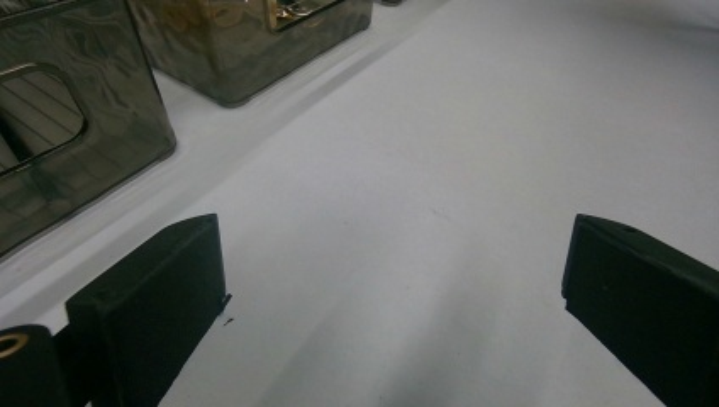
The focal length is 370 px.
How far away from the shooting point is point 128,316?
0.187 ft

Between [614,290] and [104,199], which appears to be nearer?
[614,290]

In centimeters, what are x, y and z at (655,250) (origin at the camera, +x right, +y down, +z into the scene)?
(5.6, 0.9, 6.9)

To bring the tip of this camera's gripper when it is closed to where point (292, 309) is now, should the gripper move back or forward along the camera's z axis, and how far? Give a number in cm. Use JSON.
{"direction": "forward", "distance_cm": 2.4}

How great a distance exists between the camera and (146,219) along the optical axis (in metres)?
0.158

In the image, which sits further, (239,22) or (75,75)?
(239,22)

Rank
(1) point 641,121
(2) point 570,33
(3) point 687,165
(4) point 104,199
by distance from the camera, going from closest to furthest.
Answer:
(4) point 104,199 → (3) point 687,165 → (1) point 641,121 → (2) point 570,33

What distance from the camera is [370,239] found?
16.1 cm

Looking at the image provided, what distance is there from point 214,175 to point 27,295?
82 mm

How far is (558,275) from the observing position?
0.514 feet

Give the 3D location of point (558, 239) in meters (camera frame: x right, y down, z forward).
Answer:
(0.092, 0.017, 0.169)

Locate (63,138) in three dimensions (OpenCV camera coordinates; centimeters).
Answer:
(-11.1, -2.4, 13.6)

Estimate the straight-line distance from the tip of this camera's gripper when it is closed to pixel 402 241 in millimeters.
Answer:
49

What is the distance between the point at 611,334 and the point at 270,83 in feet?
0.685

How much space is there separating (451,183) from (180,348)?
14.7 cm

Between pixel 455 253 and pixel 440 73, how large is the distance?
0.146 metres

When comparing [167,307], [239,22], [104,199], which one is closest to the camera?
[167,307]

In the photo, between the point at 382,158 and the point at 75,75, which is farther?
the point at 382,158

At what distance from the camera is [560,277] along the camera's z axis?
0.512 feet

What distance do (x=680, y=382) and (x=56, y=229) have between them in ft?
0.659

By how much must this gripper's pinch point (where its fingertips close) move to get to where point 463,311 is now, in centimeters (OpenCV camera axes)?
(3.1, 3.4, 2.9)

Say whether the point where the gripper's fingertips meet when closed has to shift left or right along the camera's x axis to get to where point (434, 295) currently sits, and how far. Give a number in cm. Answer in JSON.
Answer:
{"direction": "right", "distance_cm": 2.0}

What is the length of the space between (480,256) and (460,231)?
0.049 ft

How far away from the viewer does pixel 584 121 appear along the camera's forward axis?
232 millimetres

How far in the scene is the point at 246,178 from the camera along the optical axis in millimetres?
178

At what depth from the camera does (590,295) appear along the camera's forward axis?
8.0 cm

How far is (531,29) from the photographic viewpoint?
0.312 meters
